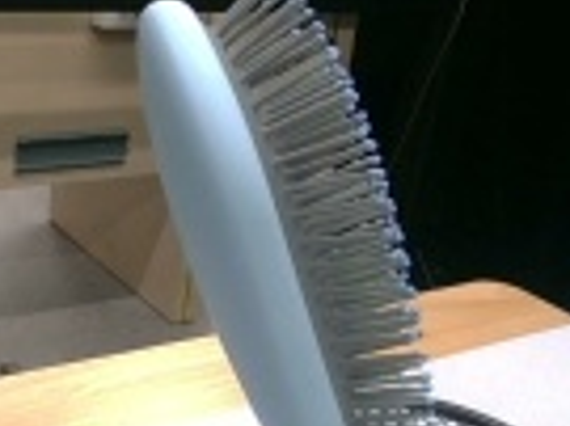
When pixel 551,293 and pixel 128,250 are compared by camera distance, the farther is pixel 128,250.
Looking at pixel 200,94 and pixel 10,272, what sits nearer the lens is pixel 200,94.
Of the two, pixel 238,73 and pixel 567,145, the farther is pixel 567,145.
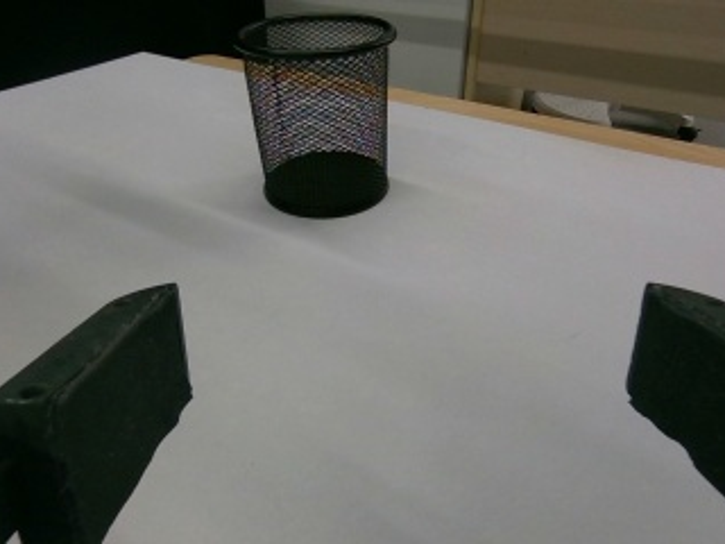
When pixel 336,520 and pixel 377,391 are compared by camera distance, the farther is pixel 377,391.
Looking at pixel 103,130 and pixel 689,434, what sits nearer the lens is pixel 689,434.
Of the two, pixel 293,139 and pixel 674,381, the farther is pixel 293,139.
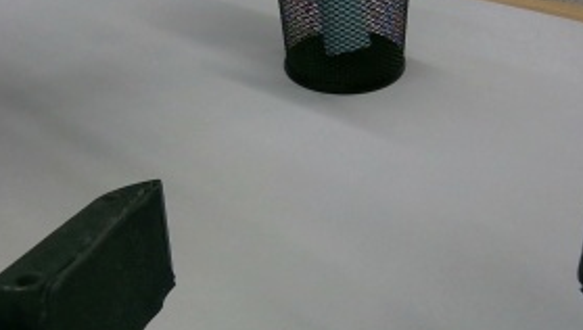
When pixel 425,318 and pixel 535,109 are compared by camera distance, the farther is pixel 535,109.
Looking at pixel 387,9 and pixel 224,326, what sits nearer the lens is pixel 224,326.
